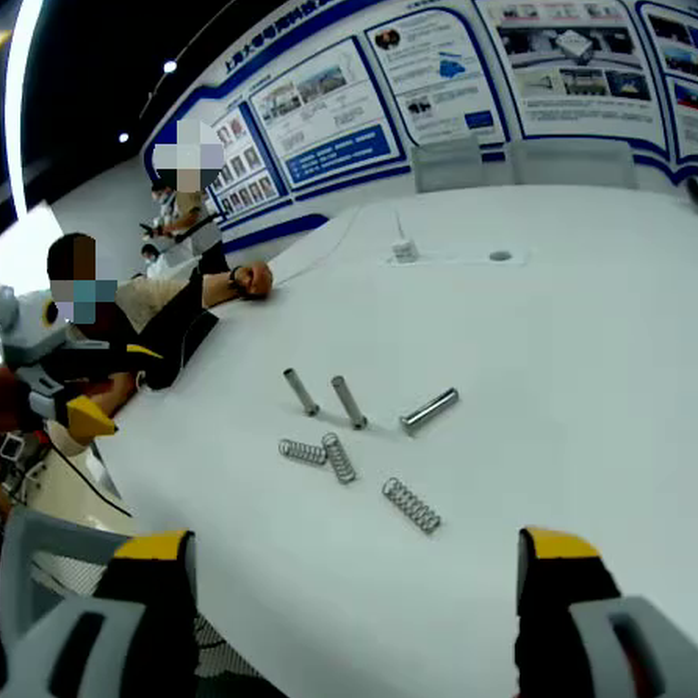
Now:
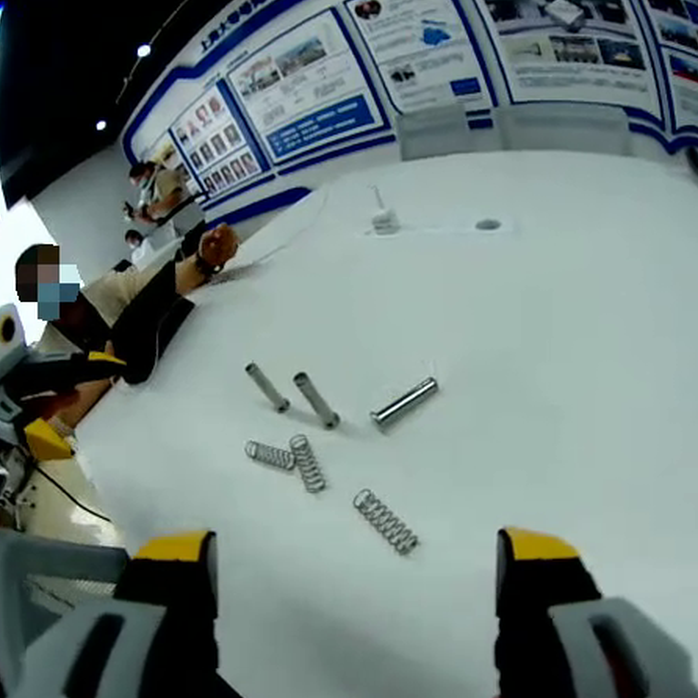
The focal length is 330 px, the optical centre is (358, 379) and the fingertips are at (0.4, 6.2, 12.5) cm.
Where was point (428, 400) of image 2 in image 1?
[450, 408]
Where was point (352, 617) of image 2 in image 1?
[381, 592]
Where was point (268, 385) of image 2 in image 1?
[302, 389]
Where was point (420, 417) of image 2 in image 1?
[443, 423]
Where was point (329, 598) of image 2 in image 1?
[359, 576]
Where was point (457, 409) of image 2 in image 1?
[476, 417]
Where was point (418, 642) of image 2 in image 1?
[443, 614]
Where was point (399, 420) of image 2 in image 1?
[425, 425]
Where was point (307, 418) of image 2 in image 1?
[337, 421]
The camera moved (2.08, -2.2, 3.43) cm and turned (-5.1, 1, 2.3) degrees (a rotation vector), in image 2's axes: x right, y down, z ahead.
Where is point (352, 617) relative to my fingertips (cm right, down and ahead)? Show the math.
In image 1: (381, 592)
Lens distortion: too large to triangulate
Depth by eye ≈ 16.4 cm
Right of the camera ≈ -0.3 cm
Down from the camera ≈ 14.6 cm
From the fingertips = (right, down, depth) - fingertips = (-0.3, 14.6, 16.4) - (0.4, 6.2, 12.5) = (-0.7, 8.4, 3.9) cm
Would closing now pinch that exact spot? no
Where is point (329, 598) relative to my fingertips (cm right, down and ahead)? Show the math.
In image 1: (359, 576)
Lens distortion: too large to triangulate
Depth by eye ≈ 17.8 cm
Right of the camera ≈ -1.9 cm
Down from the camera ≈ 14.1 cm
From the fingertips = (right, down, depth) - fingertips = (-1.9, 14.1, 17.8) - (0.4, 6.2, 12.5) = (-2.3, 7.9, 5.3) cm
Would closing now pinch that exact spot? no
